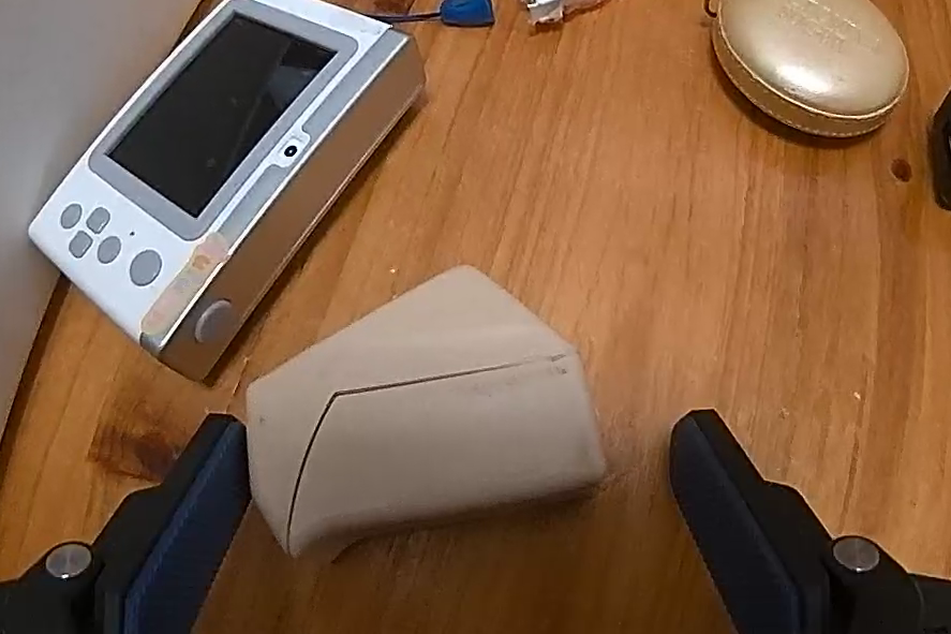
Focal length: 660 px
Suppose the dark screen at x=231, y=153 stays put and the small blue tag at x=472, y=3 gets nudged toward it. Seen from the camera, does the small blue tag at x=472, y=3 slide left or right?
left
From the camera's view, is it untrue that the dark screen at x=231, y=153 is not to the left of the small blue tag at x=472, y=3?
yes
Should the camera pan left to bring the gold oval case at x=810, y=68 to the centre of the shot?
no
